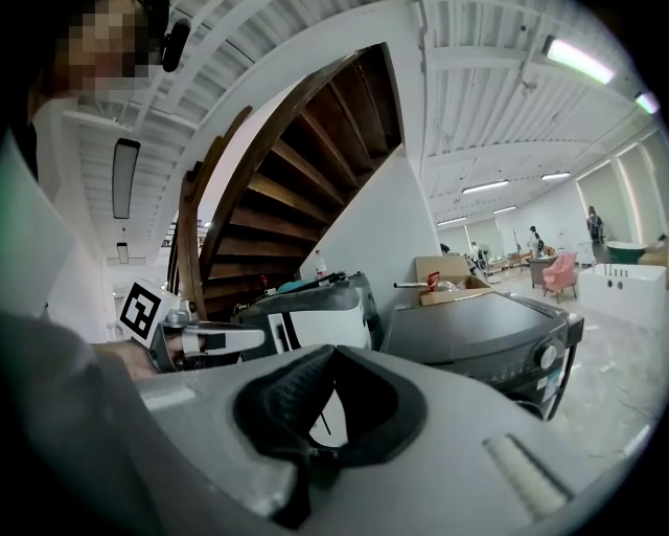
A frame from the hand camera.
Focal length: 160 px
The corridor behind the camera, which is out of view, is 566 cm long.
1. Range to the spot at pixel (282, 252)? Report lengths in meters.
Around 1.73m.
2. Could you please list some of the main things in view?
In view are a wooden staircase, a cardboard box, a dark-topped machine with a round knob, seating, ceiling lights and a few people.
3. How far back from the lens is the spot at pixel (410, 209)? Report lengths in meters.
Around 1.68m.
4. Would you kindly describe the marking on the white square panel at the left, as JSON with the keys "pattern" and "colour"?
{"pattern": "blocky square marker, like a fiducial tag", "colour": "black on white"}
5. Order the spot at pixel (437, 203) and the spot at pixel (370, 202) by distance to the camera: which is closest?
The spot at pixel (370, 202).
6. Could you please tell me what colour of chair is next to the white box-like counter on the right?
A pink chair
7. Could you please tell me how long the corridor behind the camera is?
566 cm
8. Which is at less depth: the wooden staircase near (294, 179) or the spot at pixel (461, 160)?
The wooden staircase near (294, 179).
